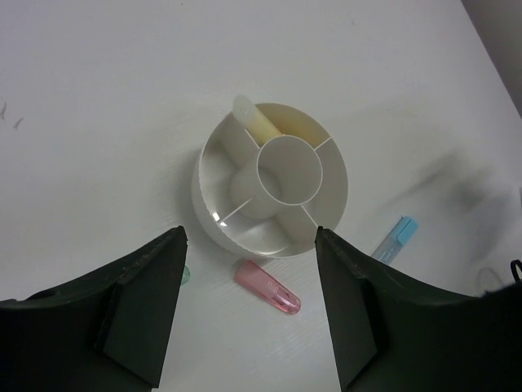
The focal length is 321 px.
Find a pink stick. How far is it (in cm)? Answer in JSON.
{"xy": [268, 287], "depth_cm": 35.6}
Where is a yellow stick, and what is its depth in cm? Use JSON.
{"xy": [257, 122], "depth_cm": 29.4}
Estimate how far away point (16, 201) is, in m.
0.302
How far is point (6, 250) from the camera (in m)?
0.292
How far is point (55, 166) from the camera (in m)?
0.319
